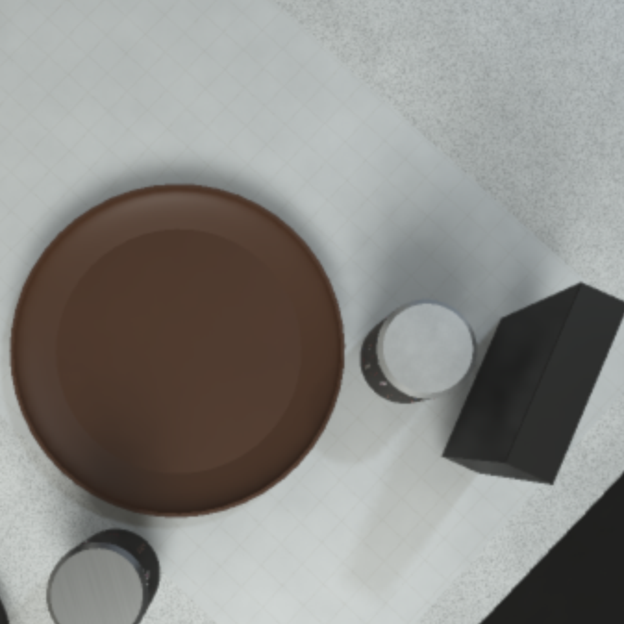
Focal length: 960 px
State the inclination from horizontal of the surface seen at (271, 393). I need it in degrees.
0
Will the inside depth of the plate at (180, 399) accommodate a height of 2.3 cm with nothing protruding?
no
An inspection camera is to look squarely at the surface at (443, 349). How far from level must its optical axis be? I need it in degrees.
90
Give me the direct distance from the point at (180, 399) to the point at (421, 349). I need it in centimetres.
21.3
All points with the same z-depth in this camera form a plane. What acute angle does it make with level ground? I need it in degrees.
9
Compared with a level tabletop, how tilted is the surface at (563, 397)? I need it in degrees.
0
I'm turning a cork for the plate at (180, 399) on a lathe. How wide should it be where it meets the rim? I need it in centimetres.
27.0
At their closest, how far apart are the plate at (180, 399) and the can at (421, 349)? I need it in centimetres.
1.5
